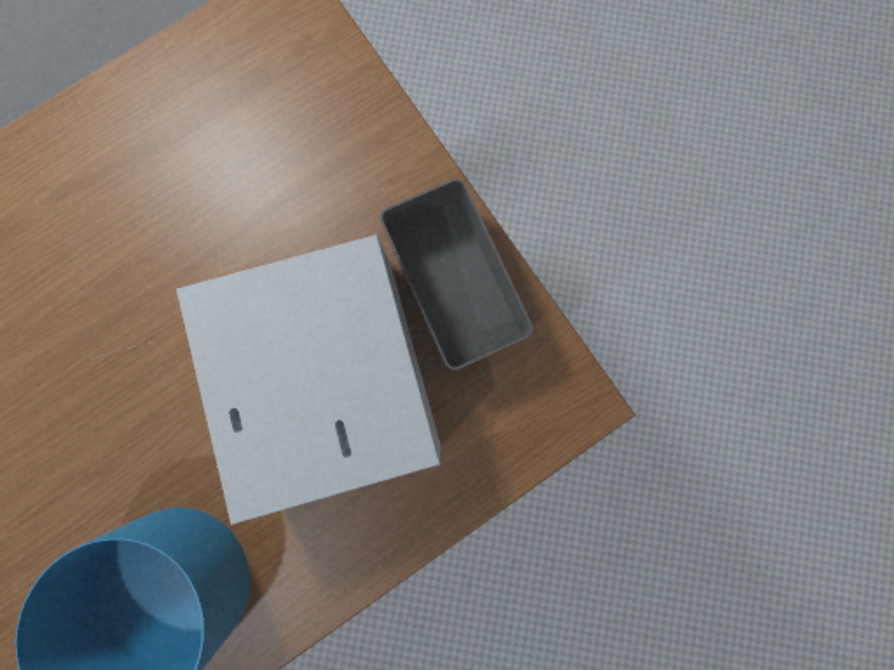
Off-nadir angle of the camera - 5 degrees
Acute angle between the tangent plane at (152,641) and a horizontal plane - 0 degrees
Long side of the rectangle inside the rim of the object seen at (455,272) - 136 mm
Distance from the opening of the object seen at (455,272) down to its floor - 45 mm
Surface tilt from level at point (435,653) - 0 degrees
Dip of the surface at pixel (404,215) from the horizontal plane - 88 degrees
